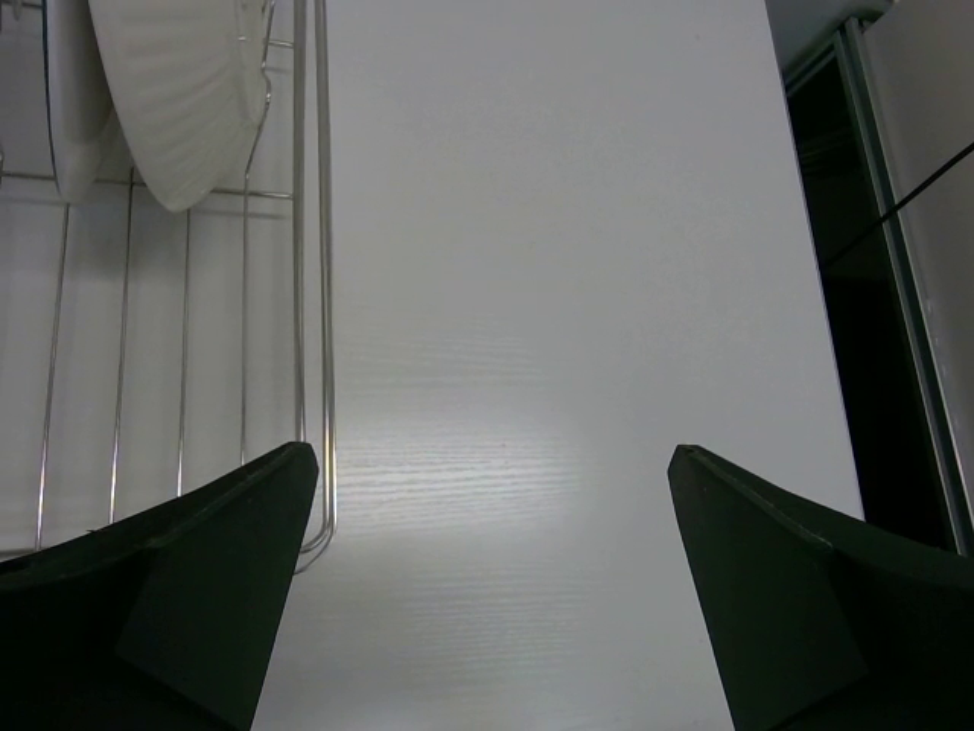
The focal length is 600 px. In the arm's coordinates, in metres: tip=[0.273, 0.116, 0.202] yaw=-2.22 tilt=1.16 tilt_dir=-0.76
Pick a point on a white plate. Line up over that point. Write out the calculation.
White plate: at (180, 60)
Going straight down, the gripper lands at: (394, 514)
Error right in the image ≈ -0.104 m
Error up in the image ≈ 0.156 m
Image right, in the arm's axes = (cos(yaw), sin(yaw)) = (cos(-2.22), sin(-2.22)) = (-0.605, -0.797)
Image up, in the arm's axes = (-sin(yaw), cos(yaw)) = (0.797, -0.605)
Move = error right × image right + error up × image up = -0.104 × (-0.605, -0.797) + 0.156 × (0.797, -0.605) = (0.187, -0.011) m
Target = tip + move = (0.273, 0.116) + (0.187, -0.011) = (0.460, 0.105) m
Length of the move = √(0.187² + (-0.011)²) = 0.187 m
Already lined up (within 0.02 m)? 0.187 ≥ 0.02, so no
